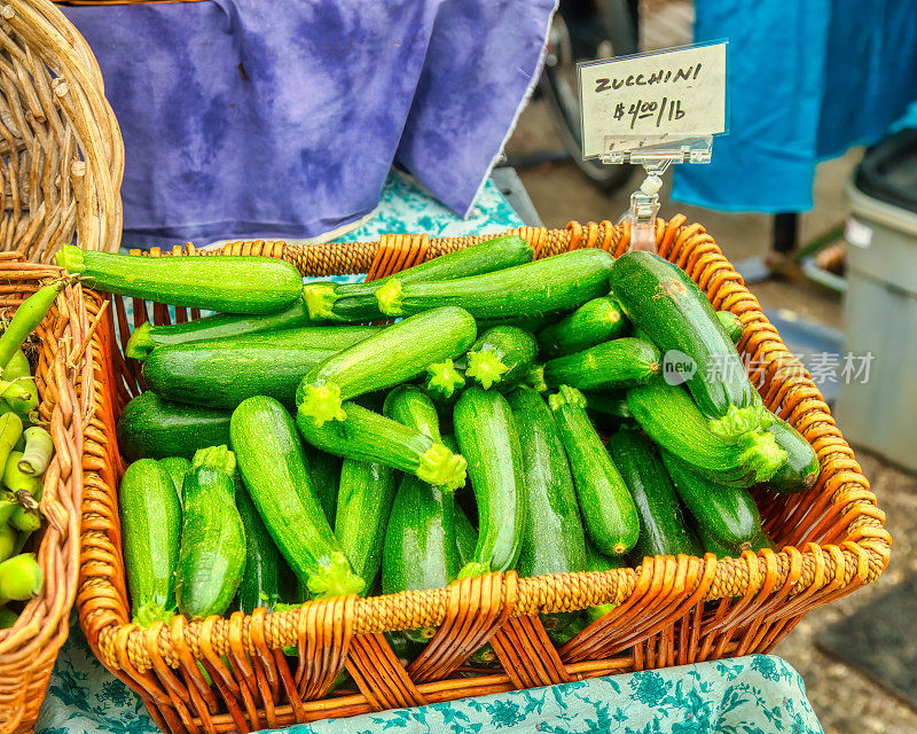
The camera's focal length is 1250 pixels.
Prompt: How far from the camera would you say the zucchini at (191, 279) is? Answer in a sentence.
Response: From the lens, the zucchini at (191, 279) is about 95.2 centimeters away.

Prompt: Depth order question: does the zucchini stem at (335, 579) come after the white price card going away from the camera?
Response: No.

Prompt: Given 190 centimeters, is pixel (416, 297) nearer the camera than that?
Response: Yes.

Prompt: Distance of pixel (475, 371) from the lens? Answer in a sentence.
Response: Relative to the camera, pixel (475, 371) sits at a depth of 91.7 centimeters.

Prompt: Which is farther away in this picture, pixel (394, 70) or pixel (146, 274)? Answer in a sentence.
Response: For pixel (394, 70) versus pixel (146, 274), the deeper object is pixel (394, 70).

